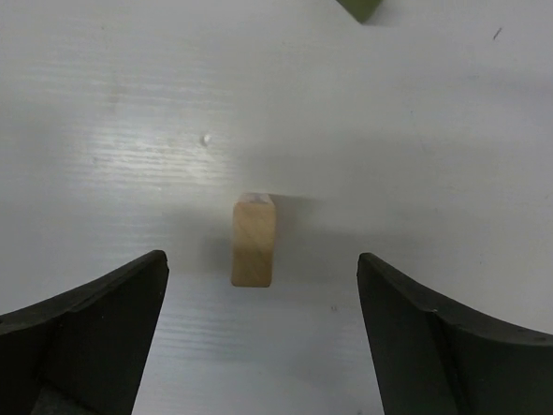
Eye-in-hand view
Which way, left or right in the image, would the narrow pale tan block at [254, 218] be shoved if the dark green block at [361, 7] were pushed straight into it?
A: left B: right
A

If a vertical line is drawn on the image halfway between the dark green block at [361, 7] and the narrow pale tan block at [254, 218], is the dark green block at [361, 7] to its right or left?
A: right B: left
A

